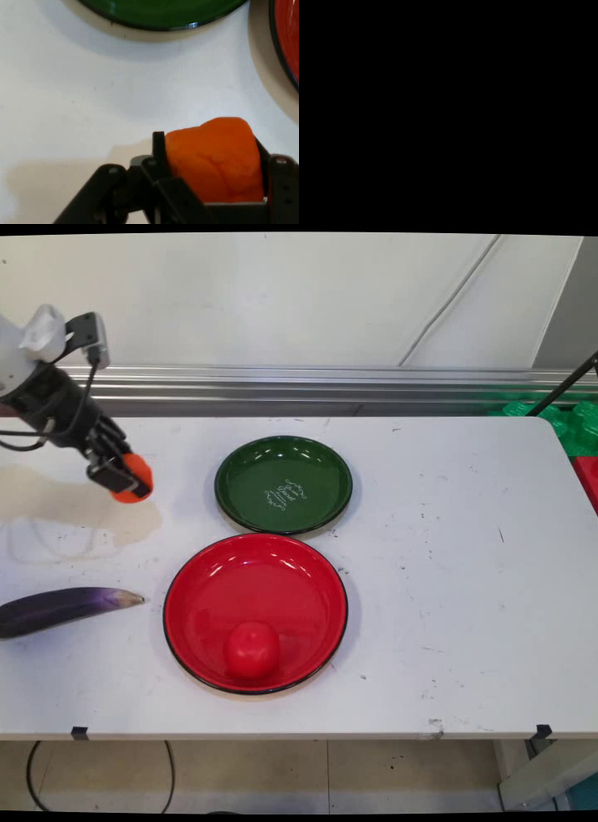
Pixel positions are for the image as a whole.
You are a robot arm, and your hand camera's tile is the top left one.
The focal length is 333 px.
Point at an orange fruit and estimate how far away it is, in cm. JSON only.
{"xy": [216, 159], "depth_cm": 14.2}
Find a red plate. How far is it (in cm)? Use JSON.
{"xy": [296, 31], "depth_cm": 30.7}
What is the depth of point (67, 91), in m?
0.312
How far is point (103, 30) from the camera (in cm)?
32.5
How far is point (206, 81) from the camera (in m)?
0.316
